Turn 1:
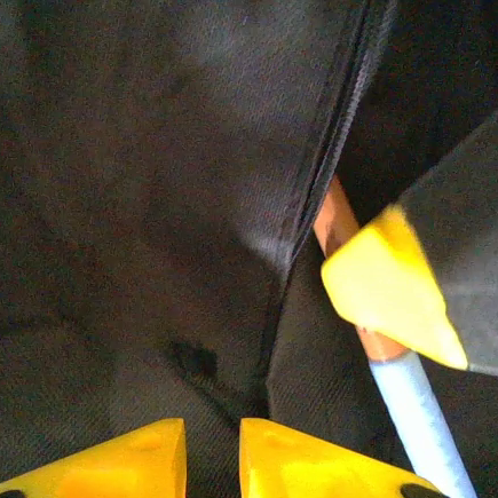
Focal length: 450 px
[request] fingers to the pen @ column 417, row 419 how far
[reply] ~2.3 inches
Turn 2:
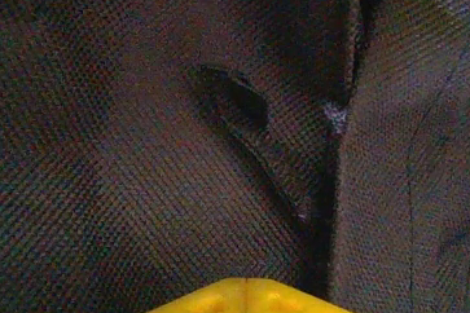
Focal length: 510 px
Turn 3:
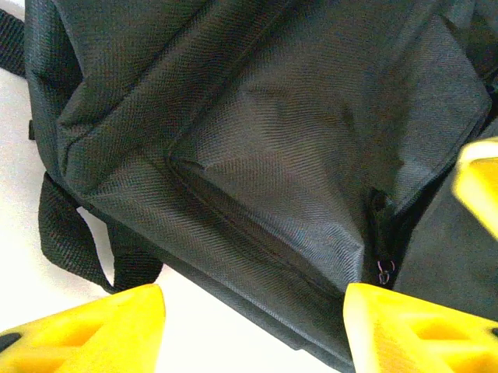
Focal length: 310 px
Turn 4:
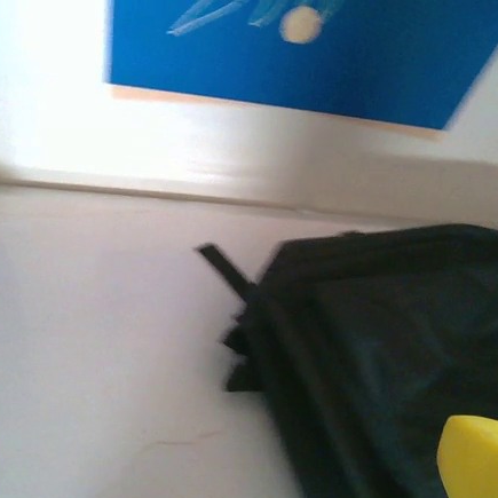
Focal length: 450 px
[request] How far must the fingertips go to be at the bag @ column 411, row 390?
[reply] ~10.5 inches
